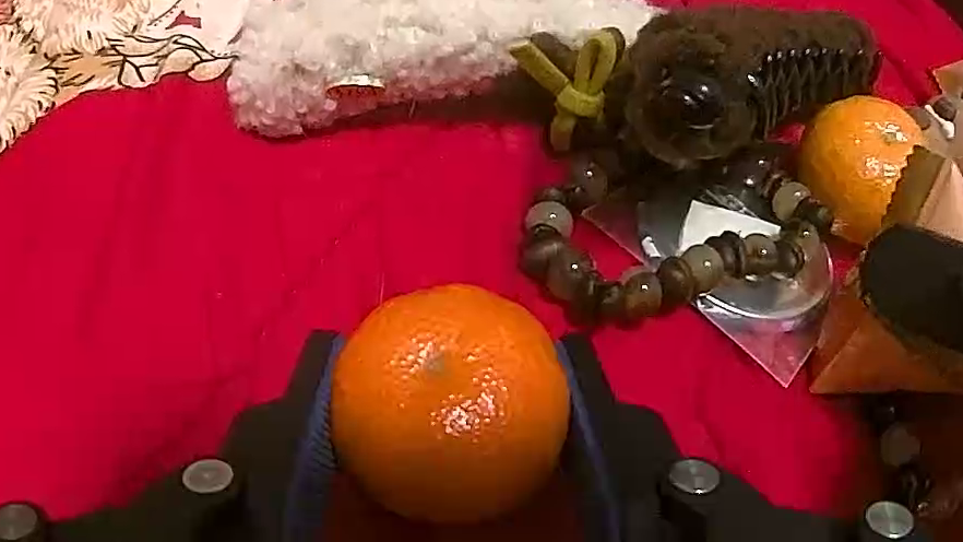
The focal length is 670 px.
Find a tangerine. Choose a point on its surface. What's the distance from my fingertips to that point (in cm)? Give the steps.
Where the fingertips would meet: at (444, 348), depth: about 13.1 cm
Tangerine: at (451, 401), depth: about 9.1 cm
Ahead = object depth - fingertip depth = 9.1 - 13.1 = -4.0 cm
Right of the fingertips: about 0.1 cm
Down from the fingertips: about -0.3 cm
Total distance = sqrt(ahead^2 + right^2 + down^2) = sqrt((-4.0)^2 + 0.1^2 + (-0.3)^2) = 4.0 cm
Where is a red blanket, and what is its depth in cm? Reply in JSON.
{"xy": [63, 279], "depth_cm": 13.1}
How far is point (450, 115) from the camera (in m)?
0.169
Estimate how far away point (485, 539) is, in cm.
10.4
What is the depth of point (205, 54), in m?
0.184
